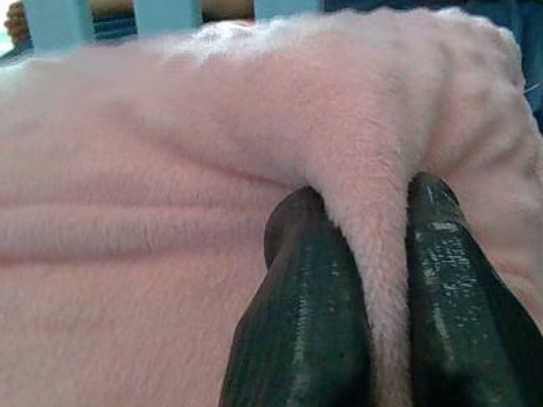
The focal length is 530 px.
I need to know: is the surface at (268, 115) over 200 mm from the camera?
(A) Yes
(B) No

B

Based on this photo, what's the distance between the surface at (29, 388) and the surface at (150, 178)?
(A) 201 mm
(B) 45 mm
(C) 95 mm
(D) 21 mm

B

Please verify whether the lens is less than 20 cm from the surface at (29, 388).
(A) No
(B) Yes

B

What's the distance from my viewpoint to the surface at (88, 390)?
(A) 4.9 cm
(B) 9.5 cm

B

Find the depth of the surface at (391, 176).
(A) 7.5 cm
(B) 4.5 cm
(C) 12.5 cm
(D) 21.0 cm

A

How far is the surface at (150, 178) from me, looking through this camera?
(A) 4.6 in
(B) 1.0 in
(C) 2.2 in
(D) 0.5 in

A

